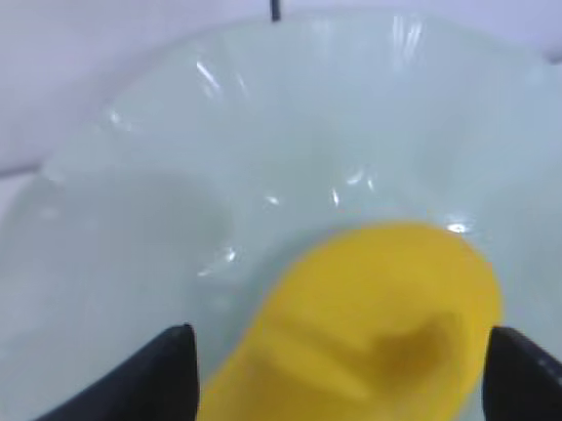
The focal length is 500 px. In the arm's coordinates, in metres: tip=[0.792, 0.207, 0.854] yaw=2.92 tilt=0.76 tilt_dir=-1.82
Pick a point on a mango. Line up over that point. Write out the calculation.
Mango: at (359, 348)
Going straight down, the gripper lands at: (335, 367)
Gap right in the image ≈ 0.007 m
Gap up in the image ≈ 0.005 m
Image right, in the arm's axes = (cos(yaw), sin(yaw)) = (cos(2.92), sin(2.92)) = (-0.976, 0.220)
Image up, in the arm's axes = (-sin(yaw), cos(yaw)) = (-0.220, -0.976)
Move = gap right × image right + gap up × image up = 0.007 × (-0.976, 0.220) + 0.005 × (-0.220, -0.976) = (-0.008, -0.003) m
Target = tip + move = (0.792, 0.207) + (-0.008, -0.003) = (0.784, 0.204) m
Distance to move = √((-0.008)² + (-0.003)²) = 0.009 m
Already lined up (within 0.02 m)? 0.009 < 0.02, so yes
